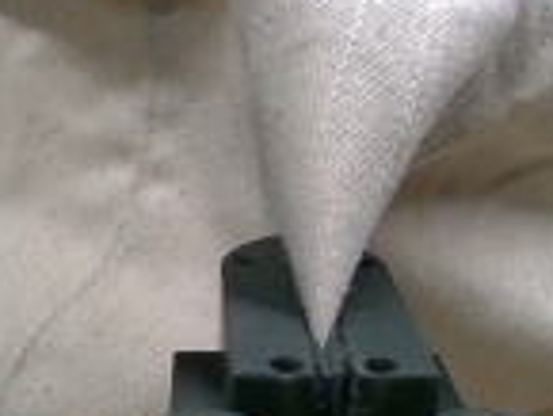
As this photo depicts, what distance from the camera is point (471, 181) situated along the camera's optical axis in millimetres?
142

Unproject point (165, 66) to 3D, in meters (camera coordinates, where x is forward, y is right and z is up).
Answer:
(0.158, -0.021, 0.027)

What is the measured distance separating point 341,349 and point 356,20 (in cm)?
4.5

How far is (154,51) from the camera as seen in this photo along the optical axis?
0.525ft

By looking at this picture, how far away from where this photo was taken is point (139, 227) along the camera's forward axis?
149mm

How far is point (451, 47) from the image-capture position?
0.112m

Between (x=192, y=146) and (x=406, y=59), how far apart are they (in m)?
0.054

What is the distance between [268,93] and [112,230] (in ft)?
0.168

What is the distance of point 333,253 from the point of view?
10.0cm

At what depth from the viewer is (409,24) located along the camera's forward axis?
0.111 meters

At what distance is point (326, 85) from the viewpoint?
0.107m

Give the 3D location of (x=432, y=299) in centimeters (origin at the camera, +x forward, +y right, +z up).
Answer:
(13.9, 2.6, -1.5)

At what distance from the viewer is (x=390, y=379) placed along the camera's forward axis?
80 millimetres

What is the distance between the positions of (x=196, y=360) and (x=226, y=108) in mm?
64

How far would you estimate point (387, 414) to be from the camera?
8.1 cm

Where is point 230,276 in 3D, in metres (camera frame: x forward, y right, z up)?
(0.109, -0.006, -0.009)

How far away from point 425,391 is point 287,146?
0.040m
